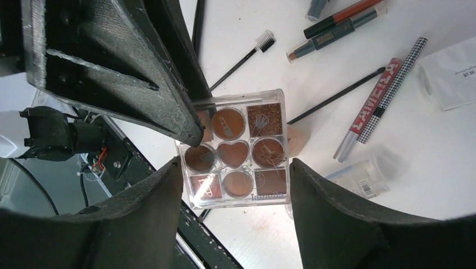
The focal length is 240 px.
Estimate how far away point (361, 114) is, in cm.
27.9
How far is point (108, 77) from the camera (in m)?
0.12
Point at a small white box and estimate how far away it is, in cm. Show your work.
Pixel: (447, 66)
Edge pixels: (447, 47), (447, 110)
Size in pixels = 110 - 47 = 63 px
Actual size ≈ 5.6 cm
Depth = focal length * actual size / size in pixels = 240 * 5.6 / 63 = 21.3 cm
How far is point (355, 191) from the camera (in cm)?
25.5
